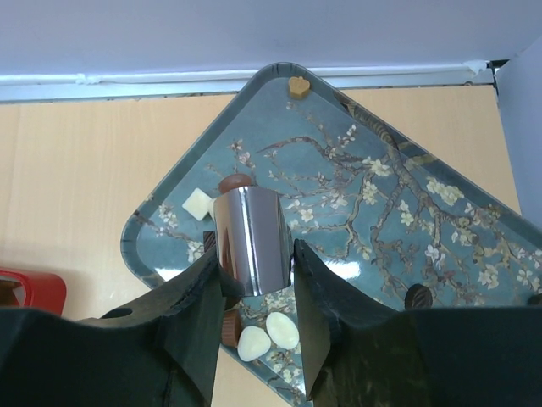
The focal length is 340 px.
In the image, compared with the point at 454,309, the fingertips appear higher.
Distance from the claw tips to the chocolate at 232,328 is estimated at 21.1 centimeters.
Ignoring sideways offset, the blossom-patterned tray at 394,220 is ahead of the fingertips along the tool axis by 14.7 centimeters.
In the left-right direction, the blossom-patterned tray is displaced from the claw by 14.3 centimeters right.
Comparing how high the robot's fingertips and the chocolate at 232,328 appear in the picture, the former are higher.
